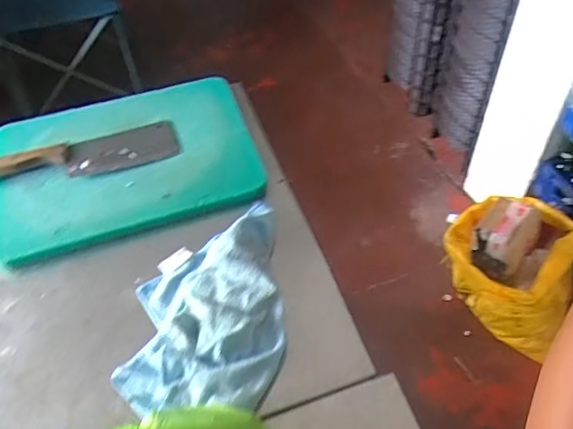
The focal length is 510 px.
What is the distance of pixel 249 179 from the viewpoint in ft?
2.479

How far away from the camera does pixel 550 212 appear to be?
1268 millimetres

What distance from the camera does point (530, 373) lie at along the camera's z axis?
1.348 meters

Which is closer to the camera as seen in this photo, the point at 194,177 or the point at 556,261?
the point at 194,177

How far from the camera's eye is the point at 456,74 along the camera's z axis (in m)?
1.629

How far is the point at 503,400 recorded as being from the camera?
129.5cm

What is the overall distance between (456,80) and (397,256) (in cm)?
61.3

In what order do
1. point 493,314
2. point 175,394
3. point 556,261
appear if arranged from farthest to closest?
point 493,314 > point 556,261 > point 175,394

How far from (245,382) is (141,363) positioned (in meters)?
0.124

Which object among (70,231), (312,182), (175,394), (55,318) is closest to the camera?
(175,394)

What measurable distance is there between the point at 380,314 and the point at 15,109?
1.637 m

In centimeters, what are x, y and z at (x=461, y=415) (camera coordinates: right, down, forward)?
(44.0, 50.6, 125.9)

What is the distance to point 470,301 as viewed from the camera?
1.363 metres

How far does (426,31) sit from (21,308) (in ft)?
5.024

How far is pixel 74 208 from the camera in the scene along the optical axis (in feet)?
2.425

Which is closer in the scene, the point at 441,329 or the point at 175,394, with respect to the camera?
the point at 175,394

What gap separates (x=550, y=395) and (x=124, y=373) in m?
0.438

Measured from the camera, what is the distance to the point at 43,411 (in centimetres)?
56.5

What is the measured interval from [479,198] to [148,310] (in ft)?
5.156

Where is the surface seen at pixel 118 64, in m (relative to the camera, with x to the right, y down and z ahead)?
(-0.679, -0.610, 2.099)

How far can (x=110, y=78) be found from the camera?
6.922 feet

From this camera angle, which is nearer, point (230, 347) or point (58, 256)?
point (230, 347)

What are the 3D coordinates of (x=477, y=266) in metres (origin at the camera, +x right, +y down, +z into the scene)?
(0.473, 0.129, 1.241)
